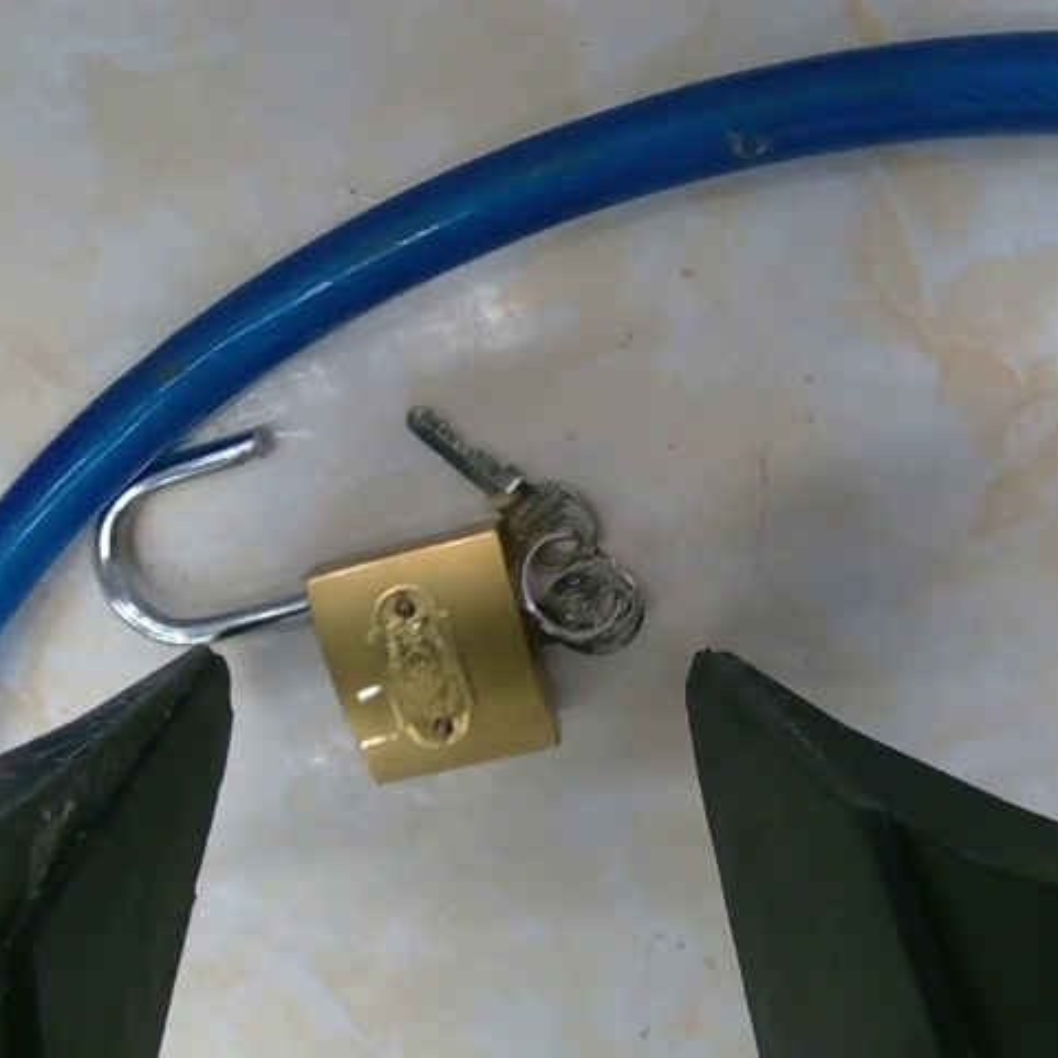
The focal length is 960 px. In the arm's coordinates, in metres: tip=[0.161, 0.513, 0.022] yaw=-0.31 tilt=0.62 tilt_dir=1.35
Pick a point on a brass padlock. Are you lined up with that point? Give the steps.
Brass padlock: pixel (411, 607)
Spot straight below the gripper: (466, 666)
Gap right in the picture ~ -0.009 m
Gap up in the picture ~ 0.011 m
Picture right, in the arm's axes = (cos(yaw), sin(yaw)) = (cos(-0.31), sin(-0.31)) = (0.952, -0.305)
Picture up, in the arm's axes = (-sin(yaw), cos(yaw)) = (0.305, 0.952)
Move = gap right * picture right + gap up * picture up = -0.009 * (0.952, -0.305) + 0.011 * (0.305, 0.952) = (-0.005, 0.013) m
New position = tip + move = (0.161, 0.513) + (-0.005, 0.013) = (0.156, 0.526) m
Distance to move = sqrt((-0.005)**2 + 0.013**2) = 0.014 m
Lined up (within 0.02 m)? 0.014 < 0.02, so yes
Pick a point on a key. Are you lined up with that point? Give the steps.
Key: pixel (547, 508)
Spot straight below the gripper: (466, 666)
Gap right in the picture ~ 0.012 m
Gap up in the picture ~ 0.025 m
Picture right, in the arm's axes = (cos(yaw), sin(yaw)) = (cos(-0.31), sin(-0.31)) = (0.952, -0.305)
Picture up, in the arm's axes = (-sin(yaw), cos(yaw)) = (0.305, 0.952)
Move = gap right * picture right + gap up * picture up = 0.012 * (0.952, -0.305) + 0.025 * (0.305, 0.952) = (0.019, 0.020) m
New position = tip + move = (0.161, 0.513) + (0.019, 0.020) = (0.180, 0.533) m
Distance to move = sqrt(0.019**2 + 0.020**2) = 0.028 m
Lined up (within 0.02 m)? 0.028 >= 0.02, so no
